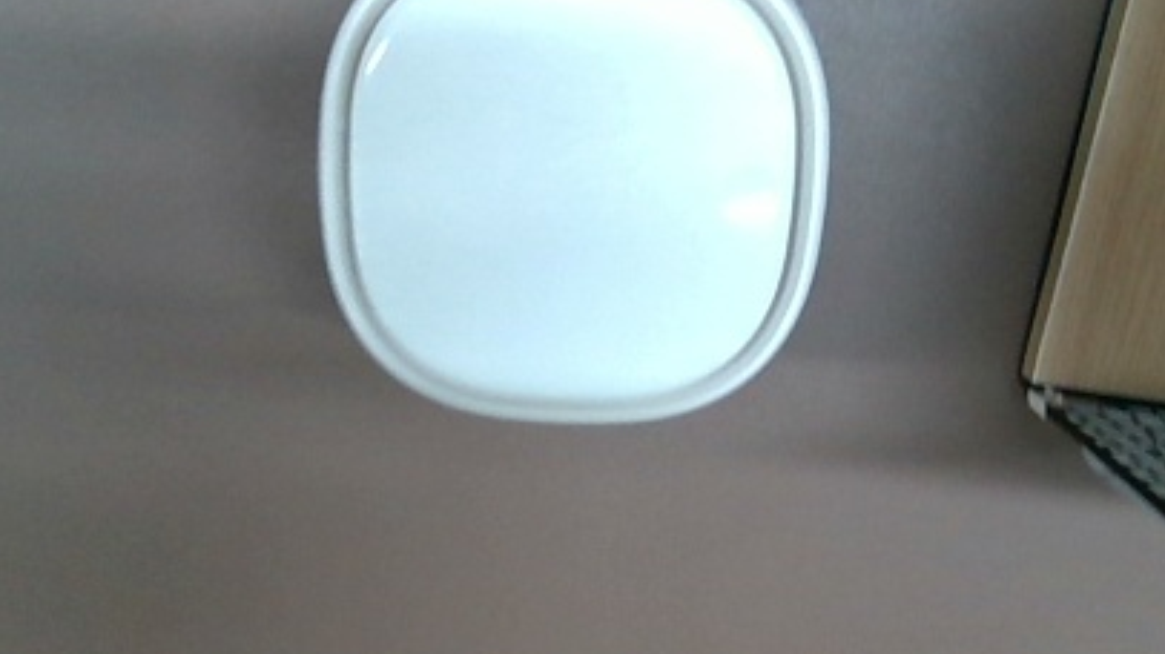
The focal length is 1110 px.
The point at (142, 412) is 0.0 inches above the work surface.
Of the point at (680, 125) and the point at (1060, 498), the point at (1060, 498) is lower.
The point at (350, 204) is 5.3 inches above the work surface.
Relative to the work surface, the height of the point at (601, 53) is 5.3 inches.
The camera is 16.7 inches above the work surface.
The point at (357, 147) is 5.4 inches above the work surface.
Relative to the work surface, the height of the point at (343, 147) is 5.3 inches.
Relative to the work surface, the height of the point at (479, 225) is 5.4 inches.
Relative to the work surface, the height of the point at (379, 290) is 5.4 inches.
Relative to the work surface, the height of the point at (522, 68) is 5.3 inches.
